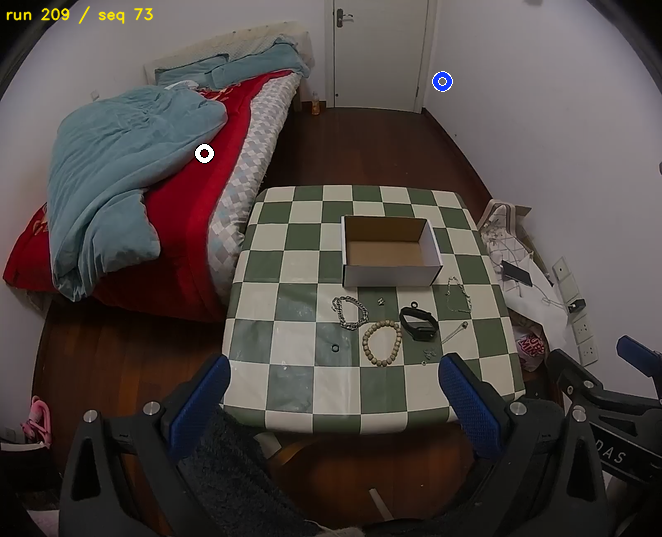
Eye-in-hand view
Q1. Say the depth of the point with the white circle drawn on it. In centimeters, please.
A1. 68 cm

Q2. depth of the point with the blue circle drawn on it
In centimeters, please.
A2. 145 cm

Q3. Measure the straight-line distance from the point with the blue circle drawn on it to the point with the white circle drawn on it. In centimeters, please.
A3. 194 cm

